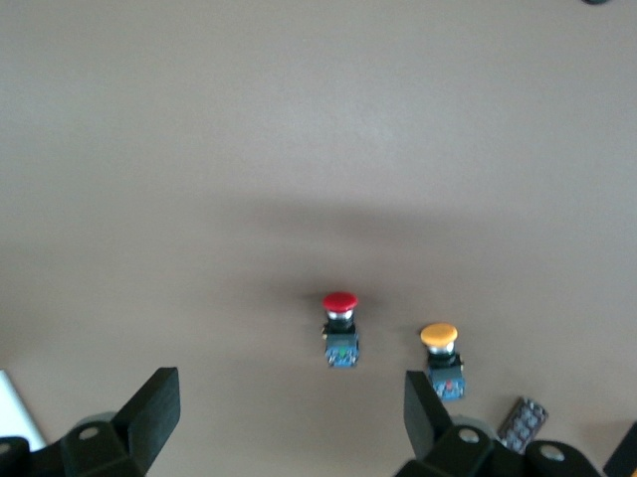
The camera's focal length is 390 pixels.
Query: A puck slides from the orange-yellow button near (438, 337) horizontally toward the left border of the image. Will it go over the image's central vertical line?
A: no B: yes
Result: B
Query: A scanner reads this picture one horizontal line at a time, beginning with the top line. Which of the small dark chip near (522, 424) or the orange-yellow button near (438, 337) does it reach first?
A: the orange-yellow button B: the small dark chip
Result: A
